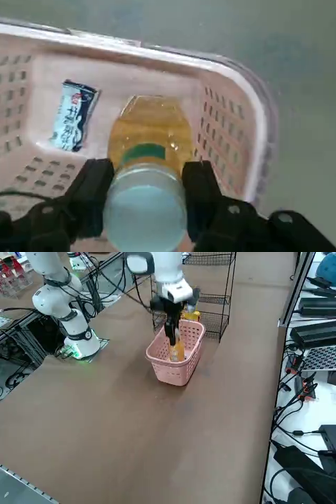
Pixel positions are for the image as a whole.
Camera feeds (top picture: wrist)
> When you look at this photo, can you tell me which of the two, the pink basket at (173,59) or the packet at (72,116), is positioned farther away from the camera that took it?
packet
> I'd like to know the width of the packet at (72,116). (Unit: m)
0.042
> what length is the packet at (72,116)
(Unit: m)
0.091
